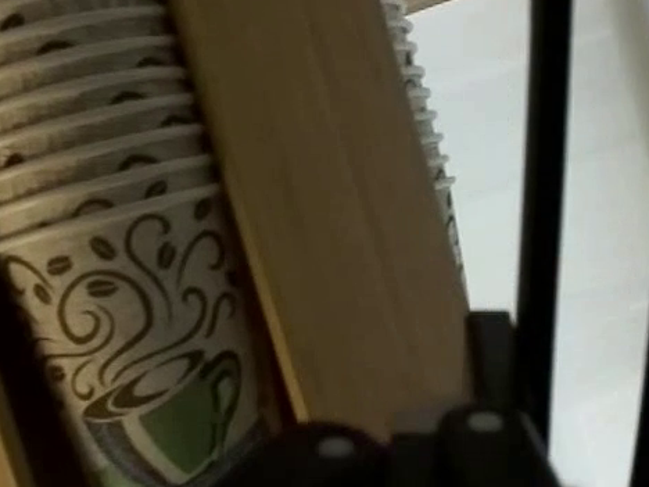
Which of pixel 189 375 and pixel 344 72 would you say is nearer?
pixel 189 375

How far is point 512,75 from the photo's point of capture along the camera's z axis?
104.6 centimetres

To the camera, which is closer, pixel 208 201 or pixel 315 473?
pixel 315 473

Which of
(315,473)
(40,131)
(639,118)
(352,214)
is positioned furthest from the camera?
(639,118)

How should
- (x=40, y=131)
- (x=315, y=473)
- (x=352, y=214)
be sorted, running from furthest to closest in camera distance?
1. (x=352, y=214)
2. (x=40, y=131)
3. (x=315, y=473)

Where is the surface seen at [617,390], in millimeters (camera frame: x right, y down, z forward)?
(302, 151, 1023)

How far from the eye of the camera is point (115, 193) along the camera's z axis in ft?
1.01

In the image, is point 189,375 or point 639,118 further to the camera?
point 639,118

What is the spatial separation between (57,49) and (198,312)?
0.290 ft

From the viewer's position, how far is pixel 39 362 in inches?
12.87

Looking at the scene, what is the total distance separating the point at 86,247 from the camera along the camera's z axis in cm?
30.9

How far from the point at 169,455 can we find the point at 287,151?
10.4 centimetres

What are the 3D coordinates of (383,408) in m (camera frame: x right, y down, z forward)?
(0.020, 0.056, 0.342)

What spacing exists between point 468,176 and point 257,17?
0.76 m

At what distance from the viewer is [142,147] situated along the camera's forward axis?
31.1 cm

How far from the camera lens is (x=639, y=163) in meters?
0.99

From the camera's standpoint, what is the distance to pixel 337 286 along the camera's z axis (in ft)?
1.11

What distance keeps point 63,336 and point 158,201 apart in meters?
0.05

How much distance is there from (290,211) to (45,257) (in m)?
0.08

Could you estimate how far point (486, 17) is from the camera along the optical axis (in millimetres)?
1042

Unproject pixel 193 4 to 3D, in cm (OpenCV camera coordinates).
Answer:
(-4.0, -7.4, 32.1)

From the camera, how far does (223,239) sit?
324 mm

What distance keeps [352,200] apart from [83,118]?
0.307 feet
